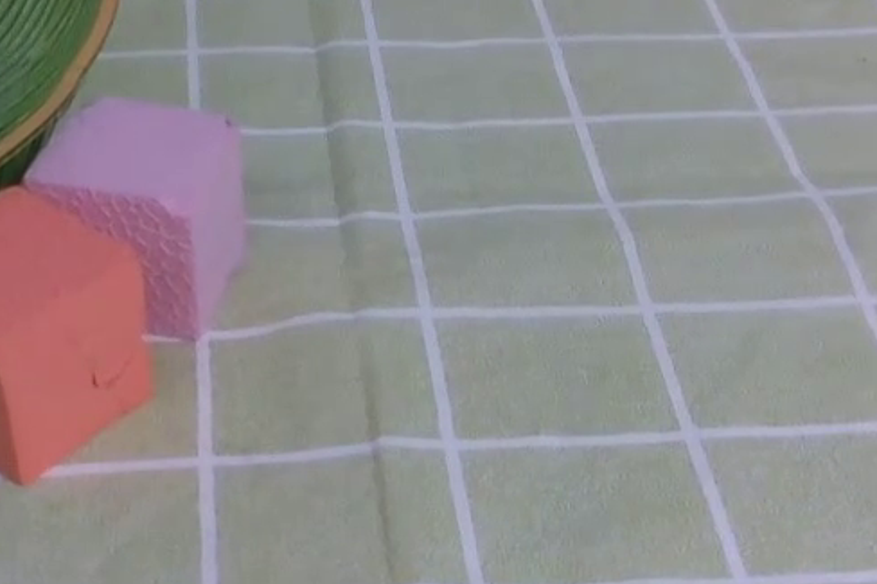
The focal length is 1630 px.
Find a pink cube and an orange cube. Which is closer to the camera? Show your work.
Pink cube: at (146, 205), depth ≈ 34.0 cm
Orange cube: at (15, 324), depth ≈ 30.7 cm
Comparison: 30.7 < 34.0
Closer to the camera: orange cube
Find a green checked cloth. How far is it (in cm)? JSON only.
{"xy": [626, 318], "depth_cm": 37.7}
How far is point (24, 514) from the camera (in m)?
0.324
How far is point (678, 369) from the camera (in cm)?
36.3
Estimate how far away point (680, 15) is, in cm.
48.8
